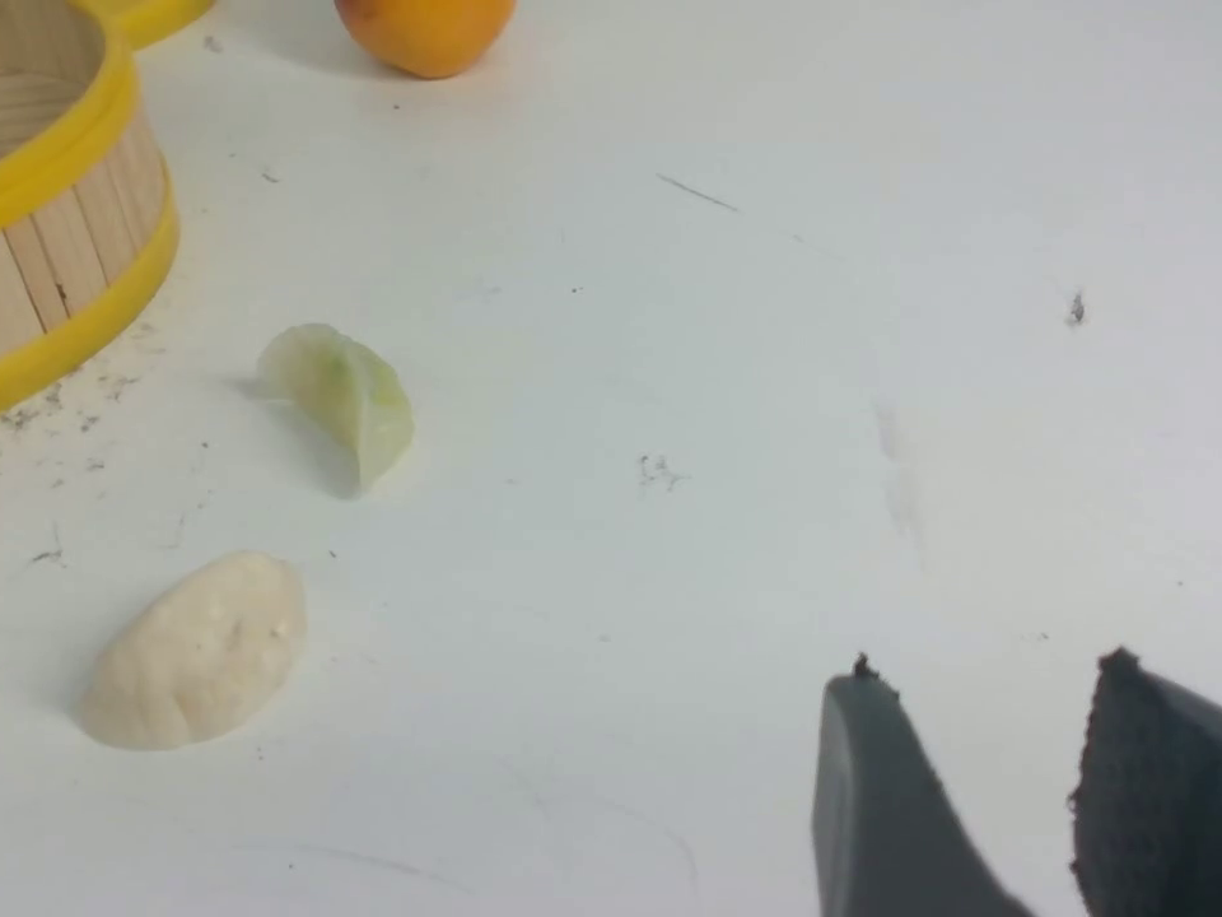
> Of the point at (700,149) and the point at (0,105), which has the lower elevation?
point at (700,149)
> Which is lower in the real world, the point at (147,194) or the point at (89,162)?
point at (147,194)
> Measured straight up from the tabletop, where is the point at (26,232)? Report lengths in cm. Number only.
4.8
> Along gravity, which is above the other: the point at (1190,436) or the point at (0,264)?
point at (0,264)
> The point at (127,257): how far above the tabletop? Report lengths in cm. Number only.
2.0
